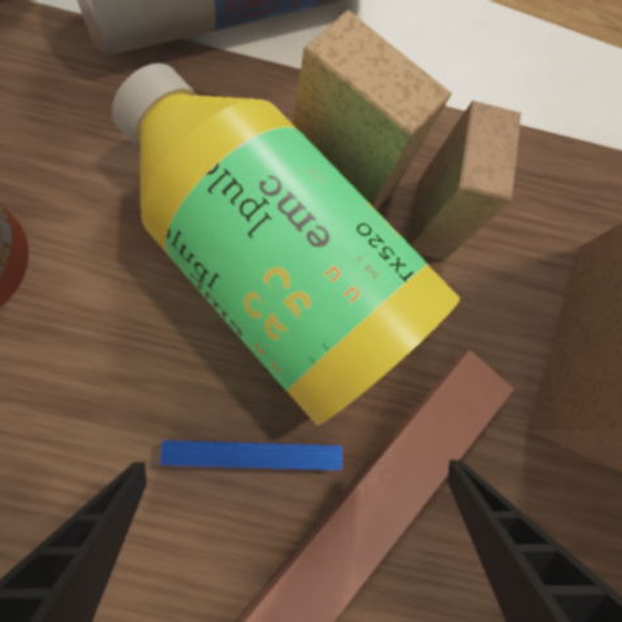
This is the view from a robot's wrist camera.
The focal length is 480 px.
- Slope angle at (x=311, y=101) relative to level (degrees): 90
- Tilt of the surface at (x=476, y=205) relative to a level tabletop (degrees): 90
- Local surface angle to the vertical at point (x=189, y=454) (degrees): 90
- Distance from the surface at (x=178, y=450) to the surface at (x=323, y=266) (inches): 3
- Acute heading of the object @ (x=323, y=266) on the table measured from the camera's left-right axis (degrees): 48
